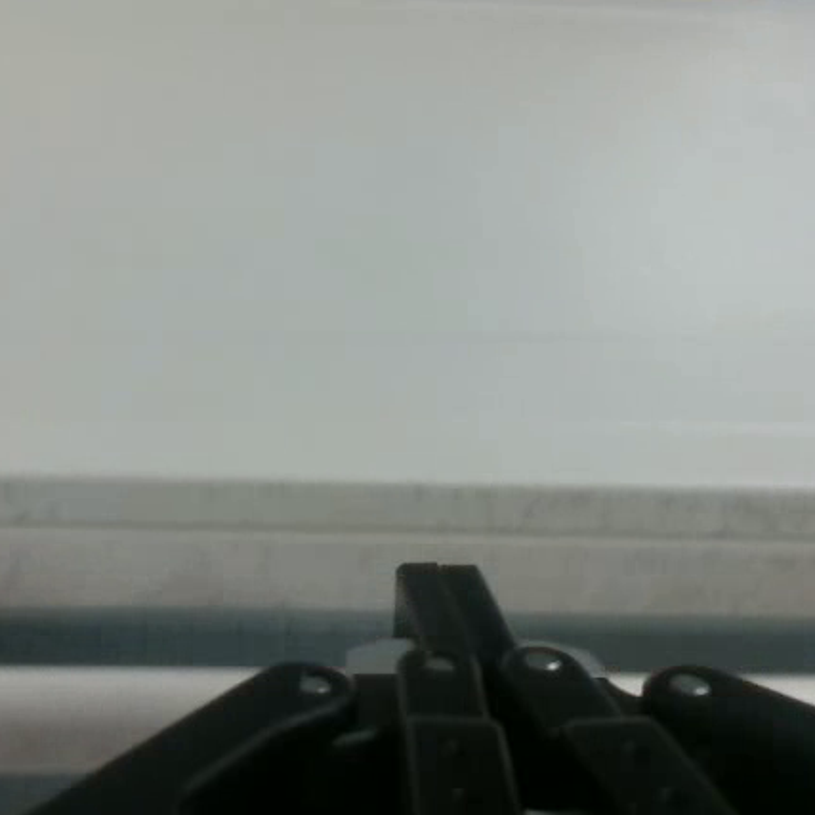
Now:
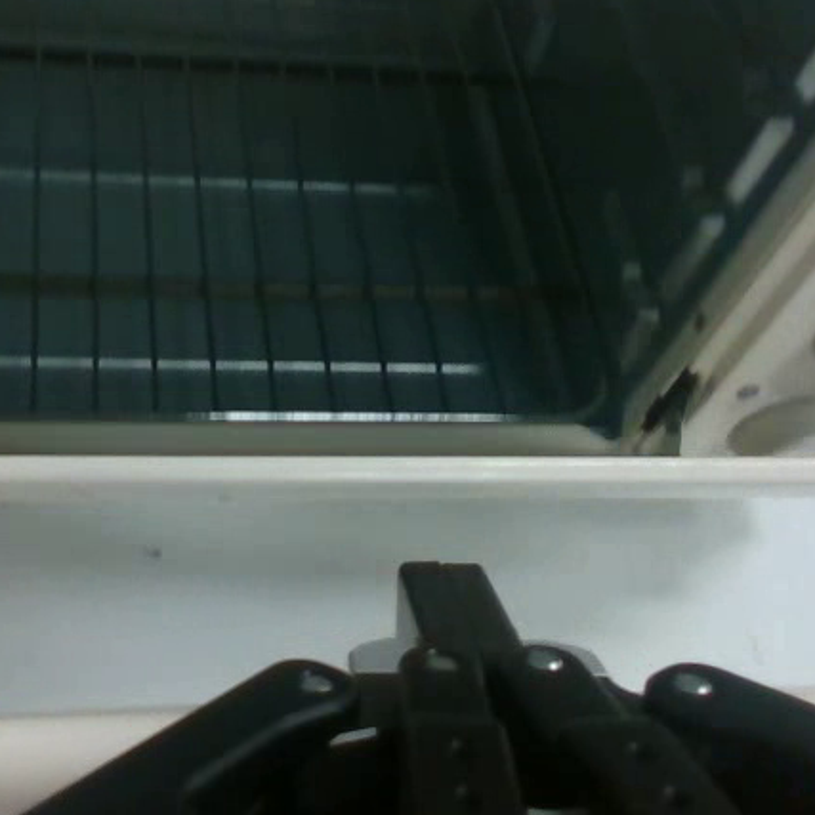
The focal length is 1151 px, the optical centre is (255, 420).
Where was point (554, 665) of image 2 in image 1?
on the gripper
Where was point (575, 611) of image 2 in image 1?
out of view
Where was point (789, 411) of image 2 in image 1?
out of view
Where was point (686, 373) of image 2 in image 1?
out of view
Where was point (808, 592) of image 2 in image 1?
out of view
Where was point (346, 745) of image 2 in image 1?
moved
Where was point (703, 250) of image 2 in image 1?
out of view
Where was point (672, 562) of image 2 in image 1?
out of view
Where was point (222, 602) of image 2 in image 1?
out of view
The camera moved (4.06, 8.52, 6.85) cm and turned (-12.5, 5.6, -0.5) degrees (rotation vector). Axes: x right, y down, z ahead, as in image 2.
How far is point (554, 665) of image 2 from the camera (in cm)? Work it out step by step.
In image 1: it moves with the camera, so can't triangulate
Estimated depth ≈ 13.9 cm
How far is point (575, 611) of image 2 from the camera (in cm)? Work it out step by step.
In image 1: out of view, so can't triangulate
Estimated depth ≈ 46.8 cm
